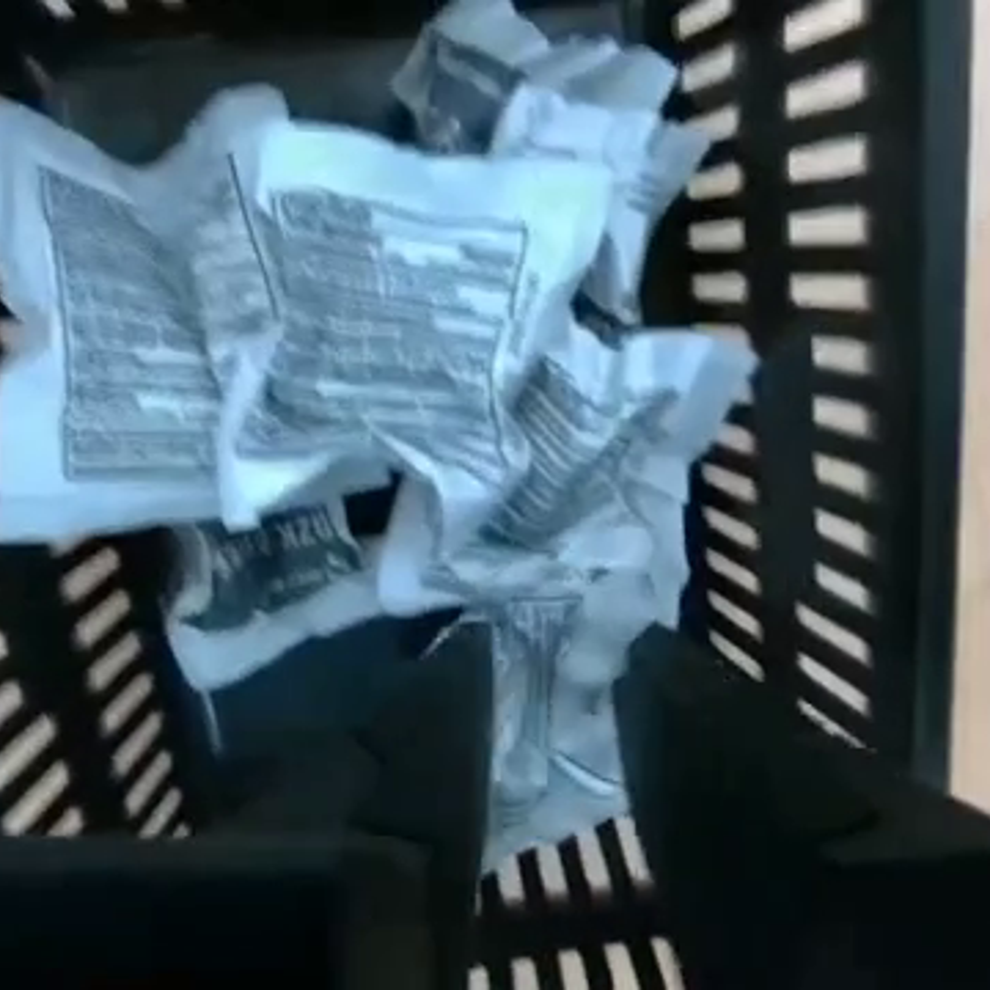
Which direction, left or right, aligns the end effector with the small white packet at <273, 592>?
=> left
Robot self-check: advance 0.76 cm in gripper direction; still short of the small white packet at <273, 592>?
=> yes
